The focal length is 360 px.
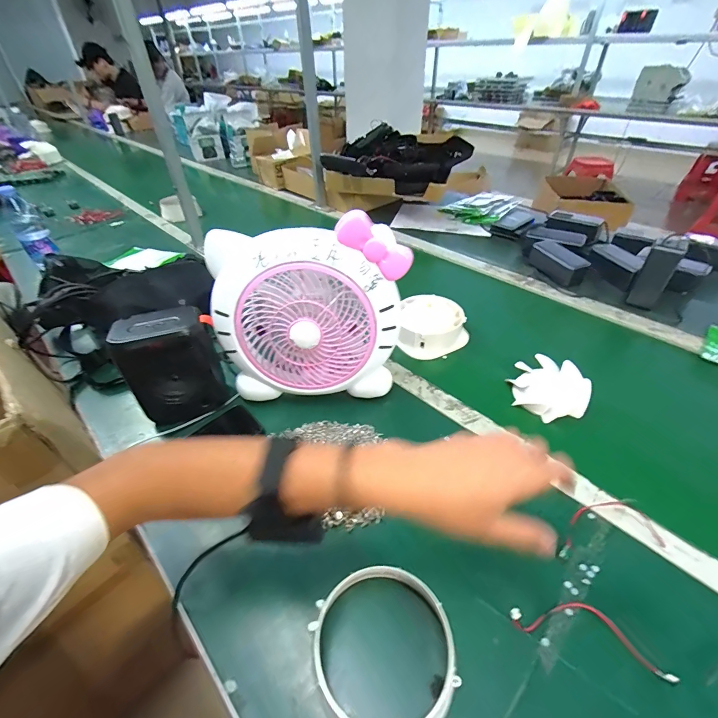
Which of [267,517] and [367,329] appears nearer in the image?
[267,517]

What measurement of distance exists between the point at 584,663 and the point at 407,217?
104.7cm

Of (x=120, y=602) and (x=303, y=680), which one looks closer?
(x=303, y=680)

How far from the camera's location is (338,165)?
1.02 meters

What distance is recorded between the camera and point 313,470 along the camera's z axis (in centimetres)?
27.7

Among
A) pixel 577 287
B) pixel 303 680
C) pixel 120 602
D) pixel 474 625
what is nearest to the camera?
pixel 303 680

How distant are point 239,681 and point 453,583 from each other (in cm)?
22.0

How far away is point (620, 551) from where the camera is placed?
39.6 cm

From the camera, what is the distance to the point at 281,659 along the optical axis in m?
0.33

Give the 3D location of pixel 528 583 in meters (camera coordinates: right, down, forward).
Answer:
(0.176, 0.233, 0.374)

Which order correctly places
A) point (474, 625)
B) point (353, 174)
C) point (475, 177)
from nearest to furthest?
1. point (474, 625)
2. point (353, 174)
3. point (475, 177)

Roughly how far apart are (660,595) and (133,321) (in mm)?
674

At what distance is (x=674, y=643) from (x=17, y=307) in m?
1.51

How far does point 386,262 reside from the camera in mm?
450

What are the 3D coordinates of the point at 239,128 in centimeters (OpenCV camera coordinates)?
(-46.9, -90.3, 141.1)

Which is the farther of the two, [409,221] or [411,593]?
[409,221]

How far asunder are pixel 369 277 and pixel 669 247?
60.1cm

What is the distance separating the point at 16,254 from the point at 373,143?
3.330 ft

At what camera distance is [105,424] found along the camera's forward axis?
542mm

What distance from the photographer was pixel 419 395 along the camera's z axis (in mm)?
575

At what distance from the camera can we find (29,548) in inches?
8.67

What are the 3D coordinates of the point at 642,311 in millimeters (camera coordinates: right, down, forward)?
(572, -96, 729)

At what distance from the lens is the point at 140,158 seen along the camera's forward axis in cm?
165.6
